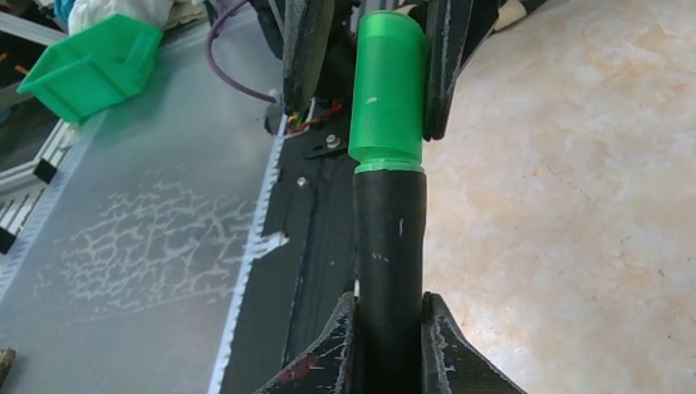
Input: Of the spot at (x=307, y=298) and the spot at (x=192, y=249), which sits deeper in the scene?
Output: The spot at (x=192, y=249) is deeper.
Input: How much distance separates the camera from the spot at (x=201, y=158)?
Output: Looks like 65 cm.
Input: Please compute the straight-line distance between the spot at (x=201, y=158) and the spot at (x=572, y=385).
Output: That's roughly 49 cm.
Input: Is the spot at (x=572, y=385) nearer the camera than the spot at (x=653, y=21), or is it the reverse?
Output: Should be the spot at (x=572, y=385).
Input: In this picture, how far from the camera is the spot at (x=44, y=127)?
Output: About 353 cm.
